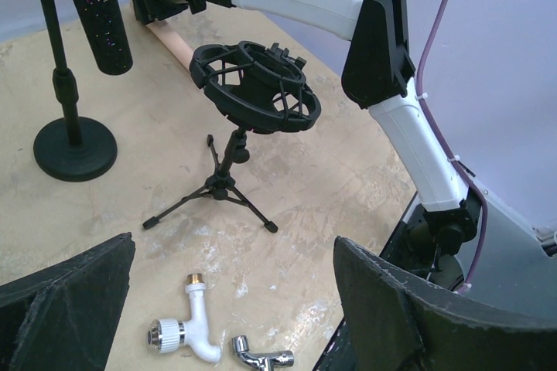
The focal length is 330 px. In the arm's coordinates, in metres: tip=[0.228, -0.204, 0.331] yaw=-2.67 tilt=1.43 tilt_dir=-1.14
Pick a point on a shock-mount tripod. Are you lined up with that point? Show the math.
Shock-mount tripod: at (272, 83)
Going straight down, the gripper lands at: (172, 341)
Offset right in the image ≈ 0.020 m
Offset up in the image ≈ 0.107 m
Image right, in the arm's axes = (cos(yaw), sin(yaw)) = (cos(-2.67), sin(-2.67)) = (-0.891, -0.454)
Image up, in the arm's axes = (-sin(yaw), cos(yaw)) = (0.454, -0.891)
Move = offset right × image right + offset up × image up = 0.020 × (-0.891, -0.454) + 0.107 × (0.454, -0.891) = (0.031, -0.104) m
New position = tip + move = (0.228, -0.204) + (0.031, -0.104) = (0.259, -0.308) m
Length of the move = √(0.031² + (-0.104)²) = 0.109 m
Lined up (within 0.02 m)? 0.109 ≥ 0.02, so no
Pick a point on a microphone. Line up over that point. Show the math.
Microphone: at (102, 30)
Going straight down, the gripper lands at: (172, 341)
Offset right in the image ≈ -0.117 m
Offset up in the image ≈ 0.245 m
Image right, in the arm's axes = (cos(yaw), sin(yaw)) = (cos(-2.67), sin(-2.67)) = (-0.891, -0.454)
Image up, in the arm's axes = (-sin(yaw), cos(yaw)) = (0.454, -0.891)
Move = offset right × image right + offset up × image up = -0.117 × (-0.891, -0.454) + 0.245 × (0.454, -0.891) = (0.215, -0.165) m
New position = tip + move = (0.228, -0.204) + (0.215, -0.165) = (0.443, -0.369) m
Length of the move = √(0.215² + (-0.165)²) = 0.271 m
Lined up before the move (within 0.02 m)? 0.271 ≥ 0.02, so no
